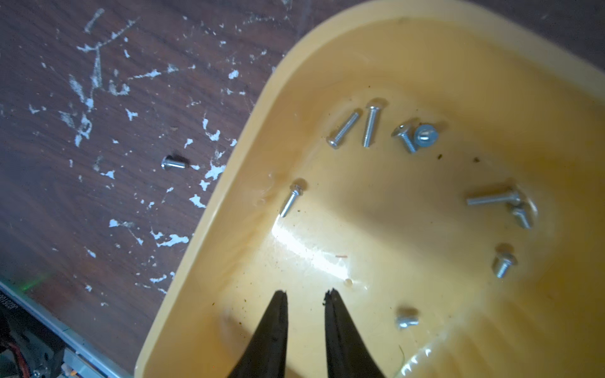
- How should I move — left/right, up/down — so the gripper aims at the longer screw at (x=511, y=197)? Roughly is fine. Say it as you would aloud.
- twelve centimetres right; three centimetres up
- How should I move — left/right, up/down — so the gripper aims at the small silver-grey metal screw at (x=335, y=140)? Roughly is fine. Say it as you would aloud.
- two centimetres right; five centimetres up
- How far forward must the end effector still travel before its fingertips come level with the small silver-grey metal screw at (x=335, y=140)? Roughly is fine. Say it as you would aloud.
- seven centimetres
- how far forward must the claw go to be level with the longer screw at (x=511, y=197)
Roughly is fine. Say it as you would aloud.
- four centimetres
